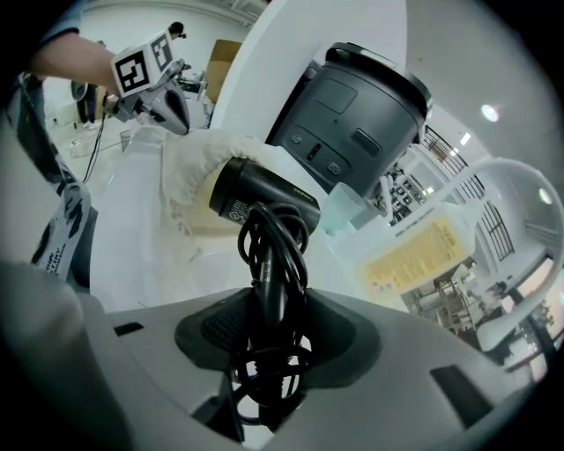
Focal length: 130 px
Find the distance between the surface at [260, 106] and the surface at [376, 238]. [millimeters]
Roughly 642 millimeters.

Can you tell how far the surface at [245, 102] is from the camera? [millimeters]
Roughly 417 millimeters.

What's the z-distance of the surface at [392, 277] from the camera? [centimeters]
Roughly 18.7 centimeters.

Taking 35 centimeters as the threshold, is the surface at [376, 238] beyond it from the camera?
Nope.

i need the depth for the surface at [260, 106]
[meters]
Roughly 0.458 meters.

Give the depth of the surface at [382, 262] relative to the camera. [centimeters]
Roughly 20.6 centimeters.

